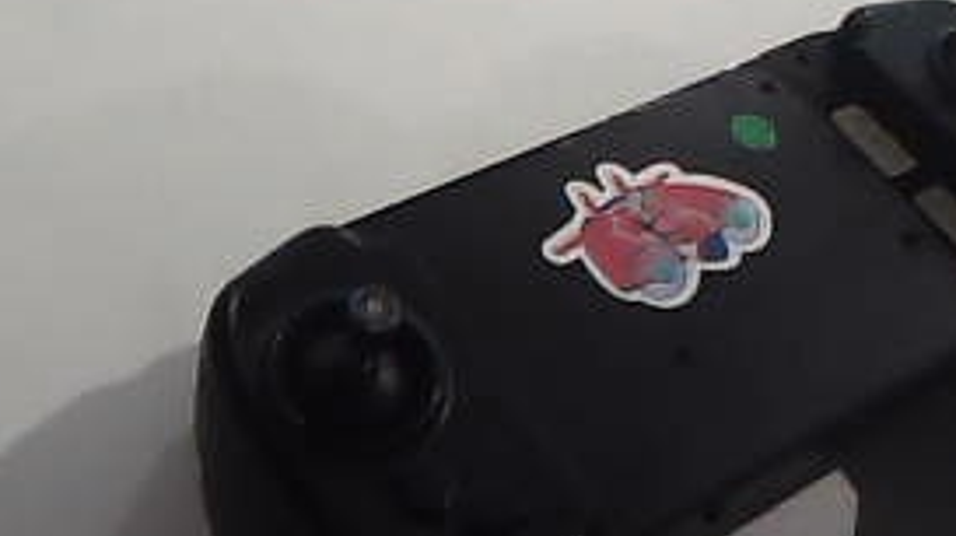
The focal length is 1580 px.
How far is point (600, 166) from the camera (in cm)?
33.5
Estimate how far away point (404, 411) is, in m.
0.254
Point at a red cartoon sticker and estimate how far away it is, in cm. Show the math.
Pixel: (649, 232)
Endpoints: (572, 210), (740, 258)
Span in pixels = √((740 - 572)² + (258 - 210)²) = 175 px
Physical span ≈ 3.6 cm
Depth = focal length × physical span / span in pixels = 1580 × 3.6 / 175 = 32.5 cm
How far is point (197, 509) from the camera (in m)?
0.277
